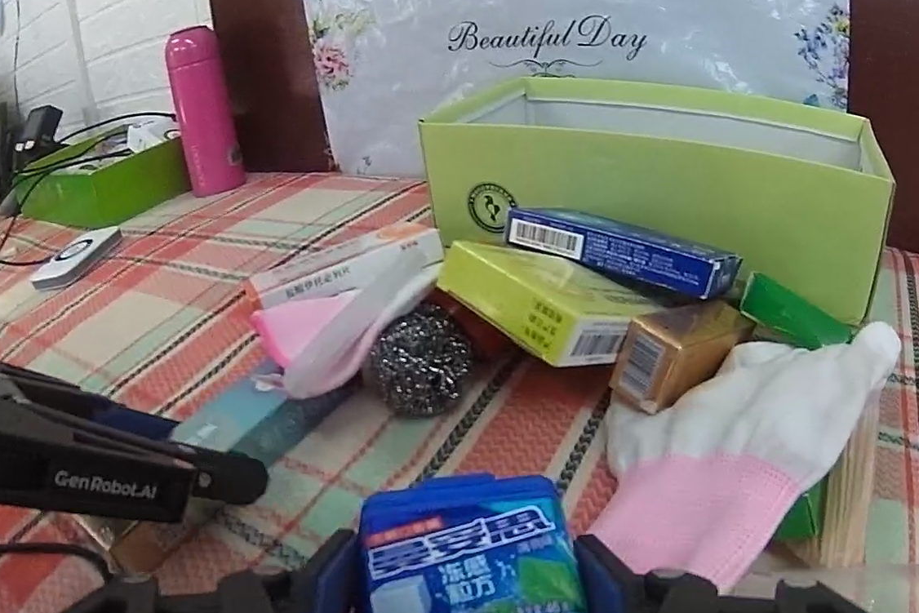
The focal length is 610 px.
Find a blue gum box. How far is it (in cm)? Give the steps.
Pixel: (471, 570)
Endpoints: (358, 593), (583, 593)
Size in the image = 583 − 358 = 225 px
Actual size ≈ 4.5 cm
Depth = focal length × actual size / size in the image = 610 × 4.5 / 225 = 12.2 cm
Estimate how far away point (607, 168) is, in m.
0.306
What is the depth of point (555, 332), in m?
0.201
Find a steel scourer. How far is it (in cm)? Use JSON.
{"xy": [422, 358], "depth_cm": 24.1}
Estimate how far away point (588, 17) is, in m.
0.394
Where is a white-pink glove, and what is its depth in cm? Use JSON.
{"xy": [732, 440], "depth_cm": 18.2}
